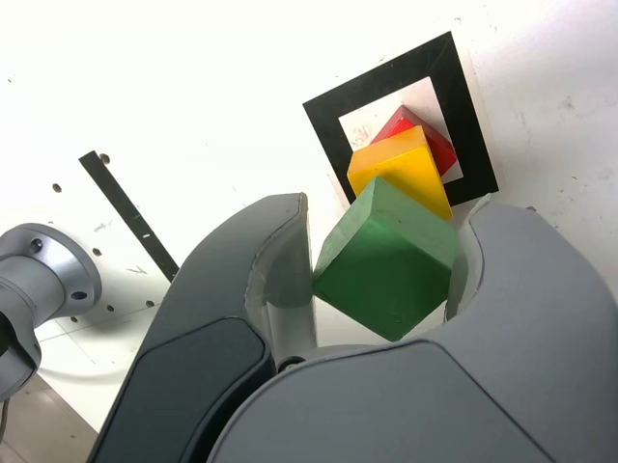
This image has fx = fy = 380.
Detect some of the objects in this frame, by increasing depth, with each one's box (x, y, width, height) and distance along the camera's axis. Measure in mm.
yellow block: [348, 125, 105, 95]; 169 mm
red block: [372, 106, 85, 70]; 204 mm

